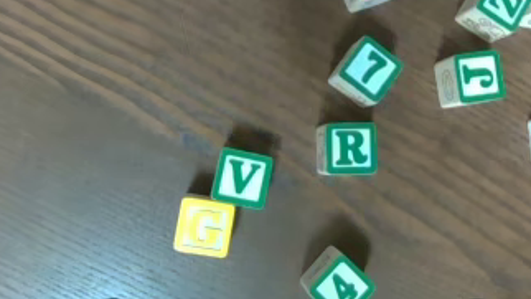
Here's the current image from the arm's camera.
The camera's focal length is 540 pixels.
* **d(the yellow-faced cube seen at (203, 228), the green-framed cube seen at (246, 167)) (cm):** 4.2
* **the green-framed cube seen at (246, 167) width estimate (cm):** 3.1
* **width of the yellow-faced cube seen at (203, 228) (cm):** 2.9
